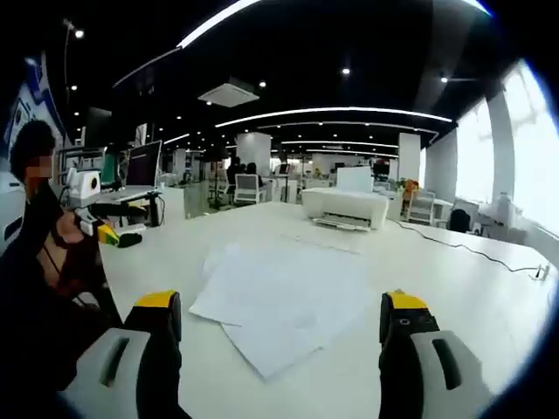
the printer at x=345, y=208 or the spot at pixel x=301, y=260 in front: The spot at pixel x=301, y=260
distance from camera to the spot at pixel x=231, y=175: 3.772 meters
distance the printer at x=345, y=208 to the spot at pixel x=301, y=260: 0.461 meters
foreground pick, the spot at pixel x=337, y=235 vs the spot at pixel x=254, y=271: The spot at pixel x=254, y=271
the spot at pixel x=361, y=269 to the spot at pixel x=231, y=175 straight line: 3.671 meters
the spot at pixel x=410, y=130 distance from viewpoint: 4.187 meters
measured distance the spot at pixel x=337, y=235 to the spot at pixel x=410, y=130: 5.739 meters
